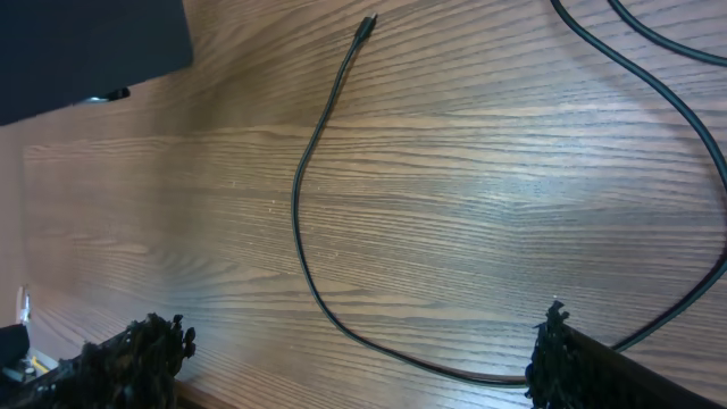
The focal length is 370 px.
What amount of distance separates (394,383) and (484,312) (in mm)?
114

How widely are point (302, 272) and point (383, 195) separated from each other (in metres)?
0.13

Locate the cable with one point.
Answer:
(298, 239)

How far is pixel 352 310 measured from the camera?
365mm

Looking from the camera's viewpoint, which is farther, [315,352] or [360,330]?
[315,352]

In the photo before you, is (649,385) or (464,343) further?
(464,343)

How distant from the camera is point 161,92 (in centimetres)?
50.8

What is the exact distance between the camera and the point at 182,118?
1.599 feet

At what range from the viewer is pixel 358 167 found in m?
0.35

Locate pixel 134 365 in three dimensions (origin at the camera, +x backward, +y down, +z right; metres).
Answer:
(-0.075, 0.034, -0.047)

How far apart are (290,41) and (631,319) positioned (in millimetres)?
388

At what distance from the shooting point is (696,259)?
0.23 metres

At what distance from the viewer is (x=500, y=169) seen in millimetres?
290

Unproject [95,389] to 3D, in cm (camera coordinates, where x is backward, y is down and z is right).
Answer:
(-6.5, 3.3, -4.7)

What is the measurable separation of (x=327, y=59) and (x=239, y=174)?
17.1 cm

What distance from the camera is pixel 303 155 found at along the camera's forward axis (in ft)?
1.23

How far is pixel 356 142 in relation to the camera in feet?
1.16

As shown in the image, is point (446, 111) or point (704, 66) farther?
point (446, 111)
